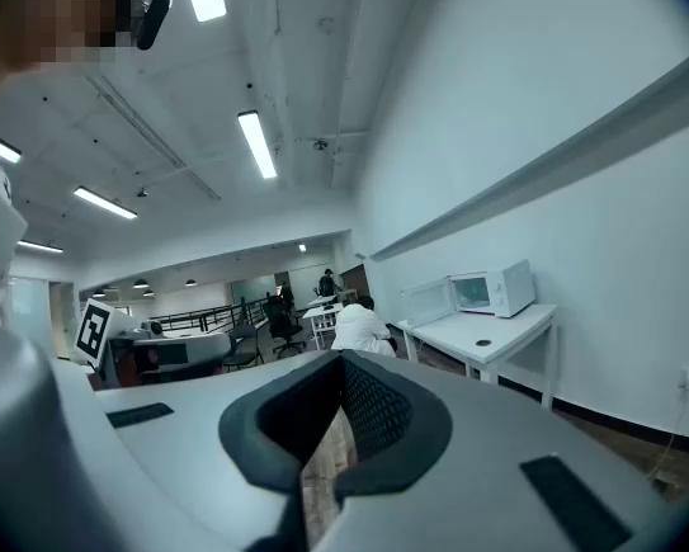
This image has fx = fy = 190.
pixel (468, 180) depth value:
108 cm
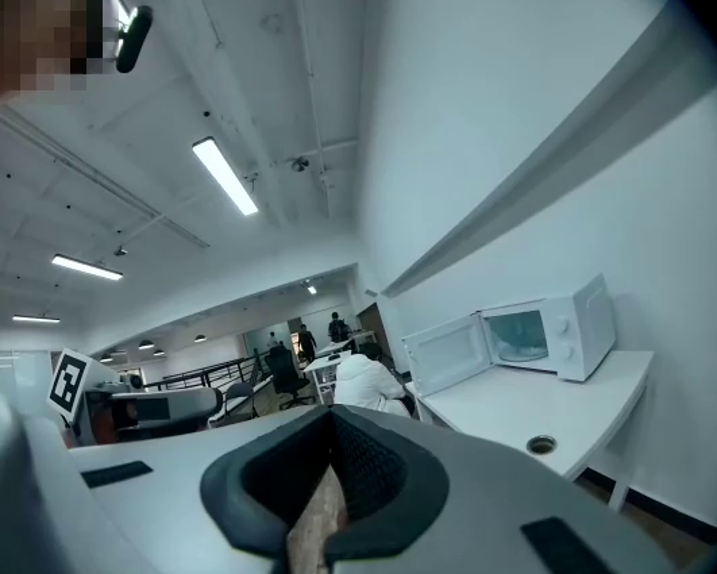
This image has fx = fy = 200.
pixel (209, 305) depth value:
324 cm
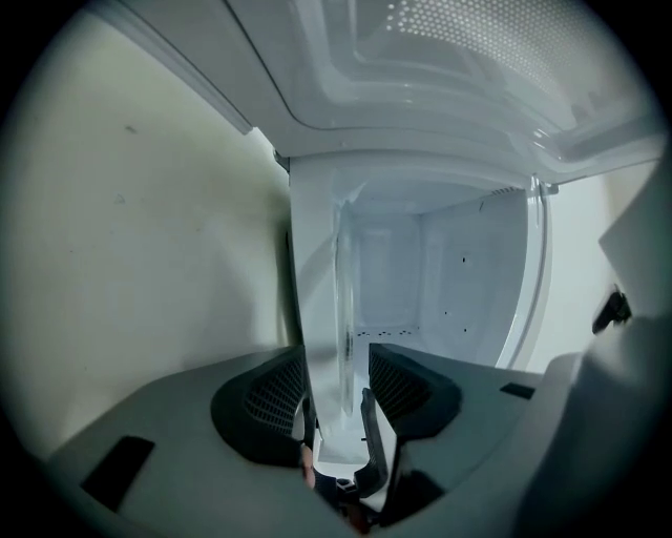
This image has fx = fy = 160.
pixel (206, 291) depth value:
8 cm
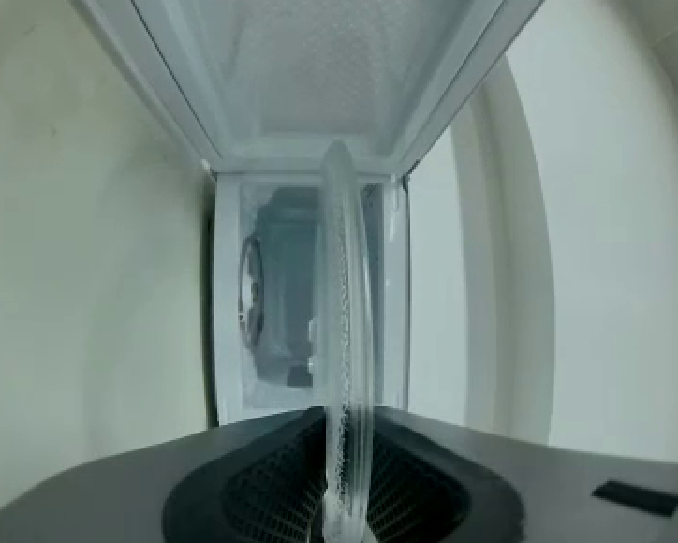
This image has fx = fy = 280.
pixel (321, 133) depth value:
26 cm
